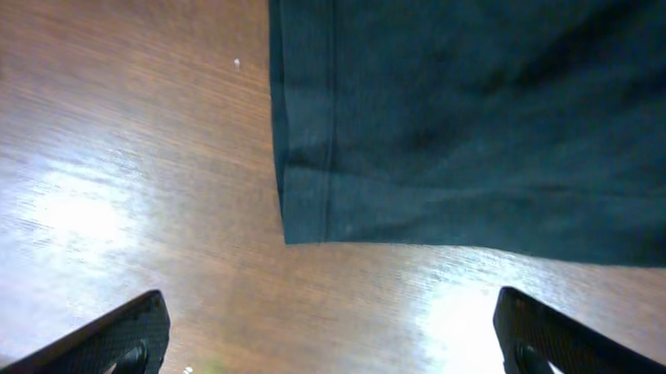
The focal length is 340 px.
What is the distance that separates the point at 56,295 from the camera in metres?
0.216

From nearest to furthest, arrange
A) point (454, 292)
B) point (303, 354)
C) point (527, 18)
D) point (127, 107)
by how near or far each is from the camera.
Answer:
point (527, 18), point (127, 107), point (454, 292), point (303, 354)

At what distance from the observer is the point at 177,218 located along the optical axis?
0.192m

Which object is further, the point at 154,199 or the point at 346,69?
the point at 154,199

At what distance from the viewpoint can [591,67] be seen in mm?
150

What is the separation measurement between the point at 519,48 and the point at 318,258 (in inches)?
5.71

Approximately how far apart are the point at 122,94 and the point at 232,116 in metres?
0.058

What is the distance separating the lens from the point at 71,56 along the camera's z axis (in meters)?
0.166

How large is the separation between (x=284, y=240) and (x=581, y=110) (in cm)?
16.2

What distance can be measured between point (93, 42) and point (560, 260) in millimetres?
268

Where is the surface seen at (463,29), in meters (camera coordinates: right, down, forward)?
(0.058, -0.070, 0.149)

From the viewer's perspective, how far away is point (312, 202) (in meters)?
0.182

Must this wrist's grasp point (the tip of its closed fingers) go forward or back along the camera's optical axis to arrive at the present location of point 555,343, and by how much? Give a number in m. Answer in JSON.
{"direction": "back", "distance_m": 0.025}

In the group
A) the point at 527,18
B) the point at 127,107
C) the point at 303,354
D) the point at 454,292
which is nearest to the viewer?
the point at 527,18

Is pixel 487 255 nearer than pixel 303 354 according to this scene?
Yes

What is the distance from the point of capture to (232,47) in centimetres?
16.1

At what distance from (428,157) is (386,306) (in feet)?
0.310

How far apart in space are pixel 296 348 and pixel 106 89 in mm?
185

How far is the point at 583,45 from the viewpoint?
0.148m

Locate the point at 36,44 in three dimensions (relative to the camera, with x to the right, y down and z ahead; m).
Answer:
(-0.146, -0.071, 0.165)

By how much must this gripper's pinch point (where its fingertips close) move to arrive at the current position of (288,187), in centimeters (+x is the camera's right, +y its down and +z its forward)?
(-2.3, -3.4, 8.5)

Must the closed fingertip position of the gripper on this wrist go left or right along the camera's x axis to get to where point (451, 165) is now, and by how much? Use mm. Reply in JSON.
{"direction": "right", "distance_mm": 60}

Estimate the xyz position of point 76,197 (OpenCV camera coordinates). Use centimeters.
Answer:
(-14.7, 0.6, 19.2)

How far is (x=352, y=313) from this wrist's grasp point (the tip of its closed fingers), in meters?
0.119

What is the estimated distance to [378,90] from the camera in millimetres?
160

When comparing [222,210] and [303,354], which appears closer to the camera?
[222,210]

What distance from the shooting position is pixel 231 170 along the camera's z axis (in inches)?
7.12
